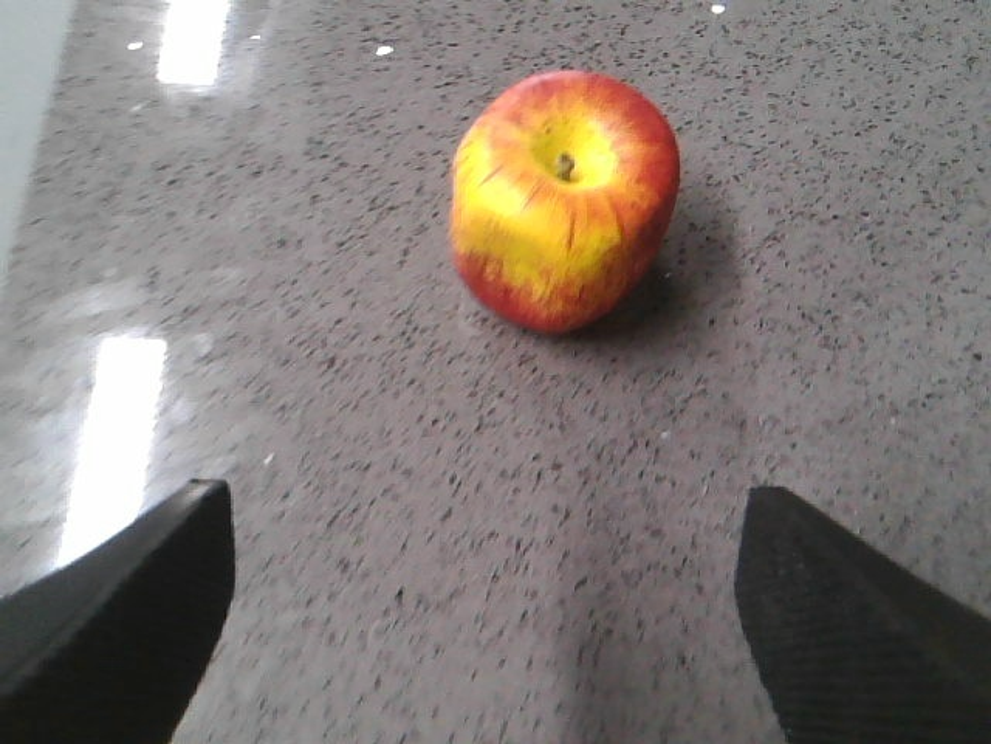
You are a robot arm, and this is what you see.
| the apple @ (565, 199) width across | 62 mm |
